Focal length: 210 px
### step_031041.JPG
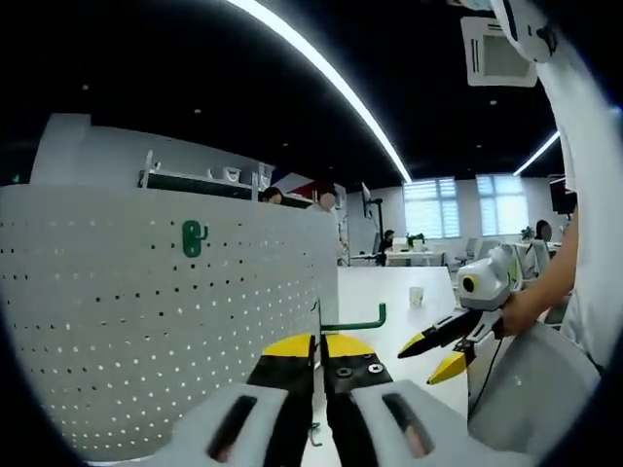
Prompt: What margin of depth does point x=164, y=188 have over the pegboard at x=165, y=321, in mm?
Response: 1884 mm.

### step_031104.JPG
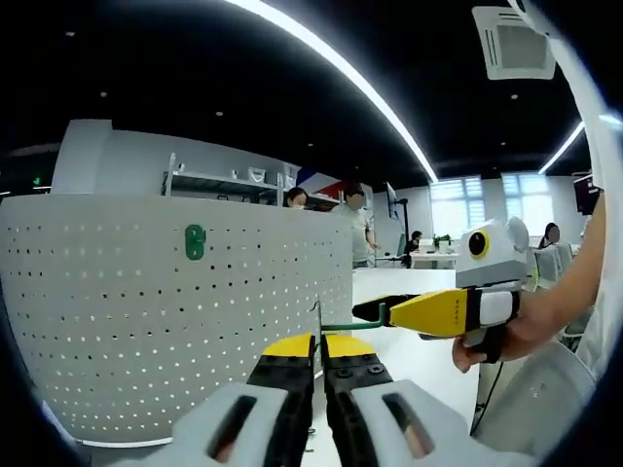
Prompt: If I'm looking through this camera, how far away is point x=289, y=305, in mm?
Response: 347 mm.

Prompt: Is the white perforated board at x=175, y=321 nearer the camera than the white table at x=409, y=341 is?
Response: Yes.

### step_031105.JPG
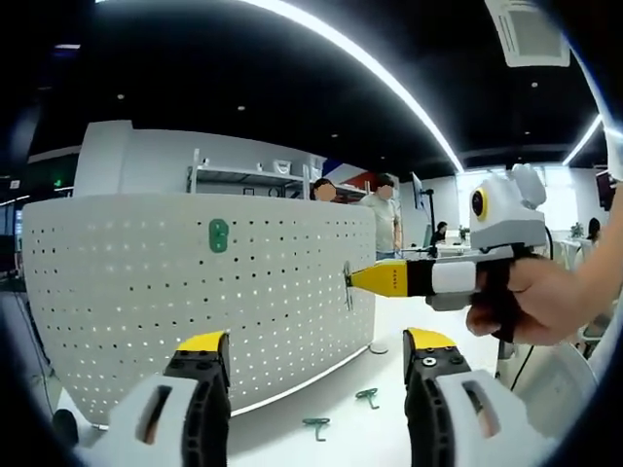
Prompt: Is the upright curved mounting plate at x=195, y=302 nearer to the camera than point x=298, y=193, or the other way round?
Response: The upright curved mounting plate at x=195, y=302.

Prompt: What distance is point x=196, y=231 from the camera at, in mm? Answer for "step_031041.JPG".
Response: 223 mm.

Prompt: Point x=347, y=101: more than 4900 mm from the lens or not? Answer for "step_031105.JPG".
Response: No.

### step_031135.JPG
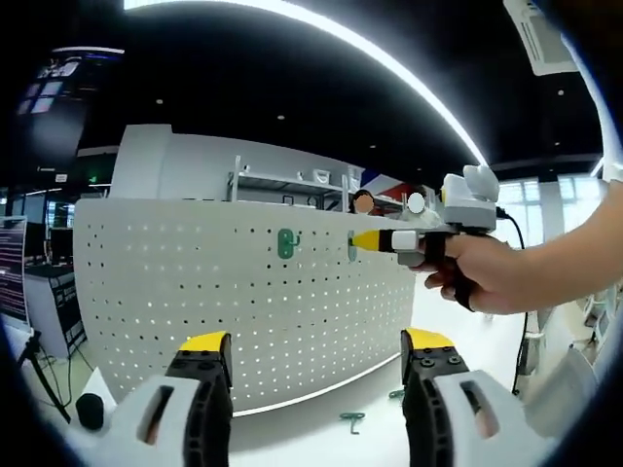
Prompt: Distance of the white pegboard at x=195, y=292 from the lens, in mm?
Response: 238 mm.

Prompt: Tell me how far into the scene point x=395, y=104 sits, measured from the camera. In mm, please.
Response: 2111 mm.

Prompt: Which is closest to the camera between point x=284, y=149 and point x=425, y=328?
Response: Point x=425, y=328.

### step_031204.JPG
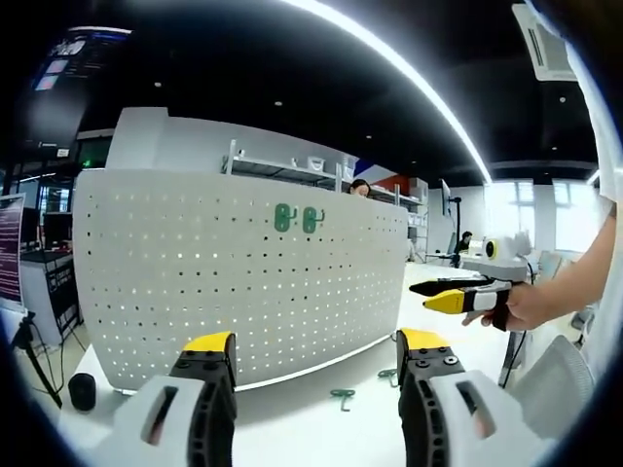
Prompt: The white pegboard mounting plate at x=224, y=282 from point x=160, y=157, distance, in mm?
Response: 2780 mm.

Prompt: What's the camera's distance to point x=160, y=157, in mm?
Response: 1981 mm.

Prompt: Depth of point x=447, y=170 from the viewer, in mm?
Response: 4120 mm.

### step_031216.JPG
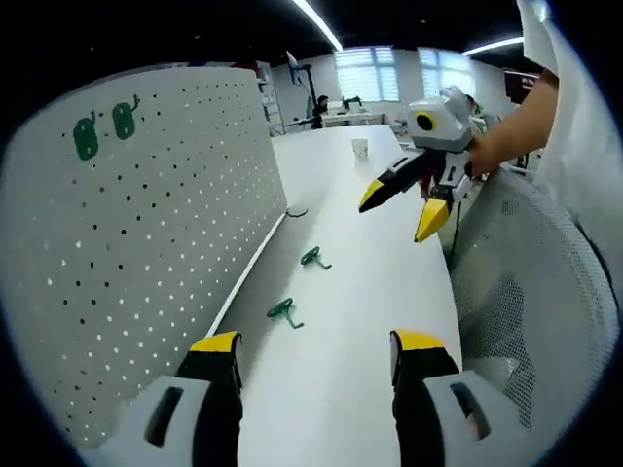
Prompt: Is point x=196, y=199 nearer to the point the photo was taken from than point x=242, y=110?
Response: Yes.

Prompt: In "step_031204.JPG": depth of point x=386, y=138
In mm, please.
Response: 3141 mm.

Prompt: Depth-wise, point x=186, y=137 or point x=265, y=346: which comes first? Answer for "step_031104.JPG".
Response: Point x=265, y=346.

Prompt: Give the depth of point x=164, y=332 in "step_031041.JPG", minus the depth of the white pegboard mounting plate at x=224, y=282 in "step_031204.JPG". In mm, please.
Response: -102 mm.

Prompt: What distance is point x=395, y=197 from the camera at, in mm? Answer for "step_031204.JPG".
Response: 3152 mm.

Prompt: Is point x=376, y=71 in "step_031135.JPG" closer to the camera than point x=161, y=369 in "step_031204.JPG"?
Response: No.

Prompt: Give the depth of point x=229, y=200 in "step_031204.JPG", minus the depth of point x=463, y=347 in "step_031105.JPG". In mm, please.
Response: -106 mm.

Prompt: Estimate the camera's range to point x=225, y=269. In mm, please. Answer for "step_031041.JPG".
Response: 258 mm.

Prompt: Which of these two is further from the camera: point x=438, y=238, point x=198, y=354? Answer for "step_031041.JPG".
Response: Point x=438, y=238.

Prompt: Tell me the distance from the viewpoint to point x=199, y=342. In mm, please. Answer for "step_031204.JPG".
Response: 83 mm.

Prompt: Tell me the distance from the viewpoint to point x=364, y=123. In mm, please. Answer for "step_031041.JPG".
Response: 2835 mm.

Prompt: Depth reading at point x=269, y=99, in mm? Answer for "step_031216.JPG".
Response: 3709 mm.

